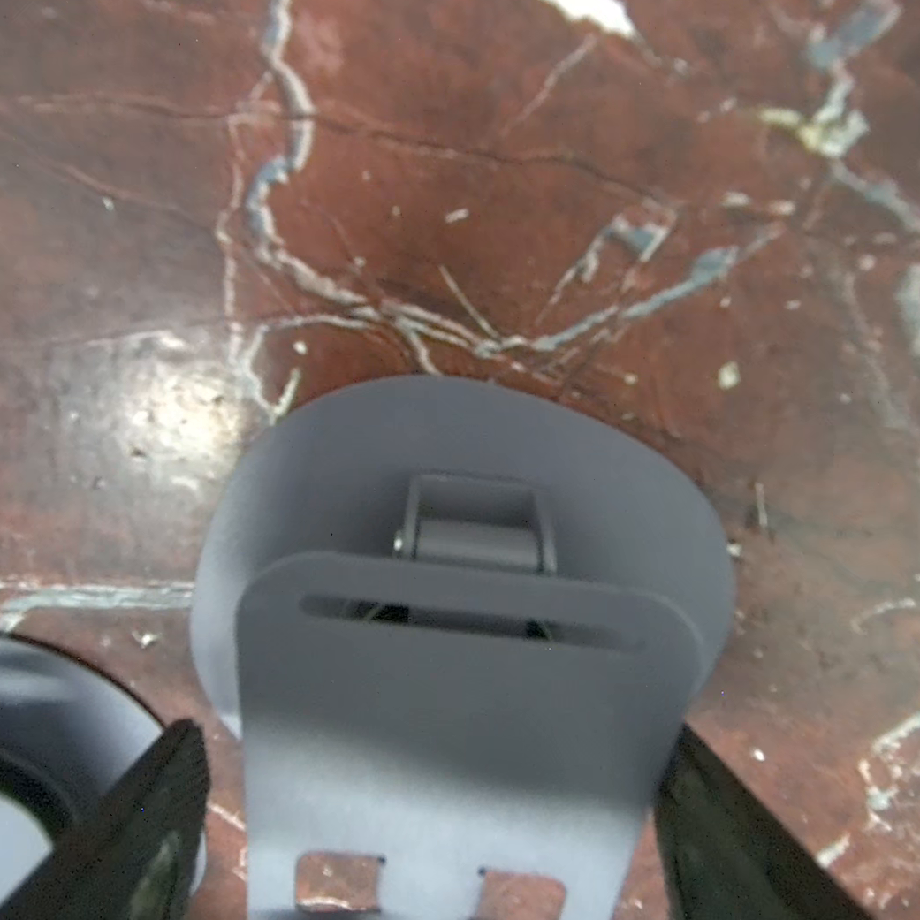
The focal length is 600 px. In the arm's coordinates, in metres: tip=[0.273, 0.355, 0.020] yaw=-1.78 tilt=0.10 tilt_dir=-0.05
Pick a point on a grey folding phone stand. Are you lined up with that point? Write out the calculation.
Grey folding phone stand: at (464, 614)
Going straight down, the gripper lands at: (426, 750)
Offset right in the picture ≈ 0.005 m
Offset up in the picture ≈ 0.034 m
Picture right, in the arm's axes = (cos(yaw), sin(yaw)) = (cos(-1.78), sin(-1.78)) = (-0.208, -0.978)
Picture up, in the arm's axes = (-sin(yaw), cos(yaw)) = (0.978, -0.208)
Move = offset right * picture right + offset up * picture up = 0.005 * (-0.208, -0.978) + 0.034 * (0.978, -0.208) = (0.032, -0.012) m
Target = tip + move = (0.273, 0.355) + (0.032, -0.012) = (0.305, 0.343) m
Distance to move = sqrt(0.032^2 + (-0.012)^2) = 0.034 m
Lined up (within 0.02 m)? 0.034 >= 0.02, so no
